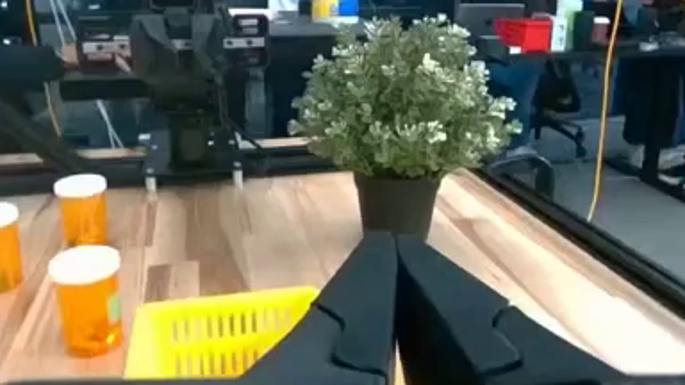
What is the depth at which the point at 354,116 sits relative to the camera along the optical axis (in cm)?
49.1

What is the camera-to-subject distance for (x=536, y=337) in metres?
0.067

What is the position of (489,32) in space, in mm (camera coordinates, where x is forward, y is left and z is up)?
(2654, -687, 746)

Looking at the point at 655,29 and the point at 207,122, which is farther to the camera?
the point at 655,29

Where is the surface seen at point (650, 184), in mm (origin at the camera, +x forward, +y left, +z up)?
(3178, -1699, 47)

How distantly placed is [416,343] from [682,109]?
11.768ft

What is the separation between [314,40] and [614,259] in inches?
34.30

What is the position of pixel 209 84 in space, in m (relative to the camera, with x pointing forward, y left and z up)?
(0.696, 0.161, 0.131)

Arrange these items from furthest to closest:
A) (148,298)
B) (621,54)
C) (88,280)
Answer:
1. (621,54)
2. (148,298)
3. (88,280)

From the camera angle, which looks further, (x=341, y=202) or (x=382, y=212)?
(x=341, y=202)

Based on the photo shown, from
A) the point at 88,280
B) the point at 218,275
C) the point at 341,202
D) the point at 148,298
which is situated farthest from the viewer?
the point at 341,202

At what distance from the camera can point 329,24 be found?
1.296 m

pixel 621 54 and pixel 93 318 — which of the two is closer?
pixel 93 318

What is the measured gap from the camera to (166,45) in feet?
1.684

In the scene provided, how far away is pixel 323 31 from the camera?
49.34 inches

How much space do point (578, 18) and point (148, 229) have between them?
2.481 meters

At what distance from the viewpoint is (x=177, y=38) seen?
1.795 feet

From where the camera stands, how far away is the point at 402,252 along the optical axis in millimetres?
96

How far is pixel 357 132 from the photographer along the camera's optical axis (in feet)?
1.612

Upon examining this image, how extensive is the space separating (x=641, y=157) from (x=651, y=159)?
0.134 m

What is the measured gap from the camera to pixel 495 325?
0.070 metres

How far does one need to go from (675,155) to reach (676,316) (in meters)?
3.207

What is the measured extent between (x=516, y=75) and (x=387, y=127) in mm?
2380
